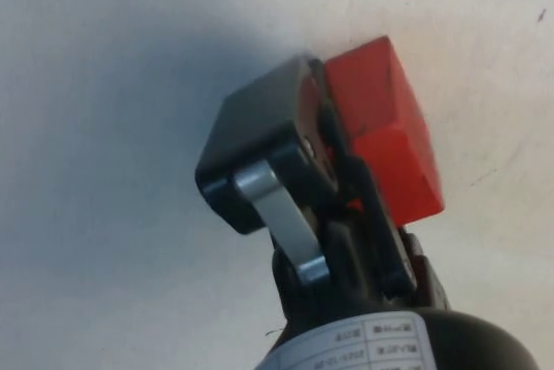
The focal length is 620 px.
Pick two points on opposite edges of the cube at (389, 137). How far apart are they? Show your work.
Physical size ~ 6.8 cm
Edges: (355, 48), (420, 218)
Apparent size = sqrt((420 - 355)**2 + (218 - 48)**2) = 182 px
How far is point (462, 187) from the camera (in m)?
0.297
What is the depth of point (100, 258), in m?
0.345
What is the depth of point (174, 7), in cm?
22.5
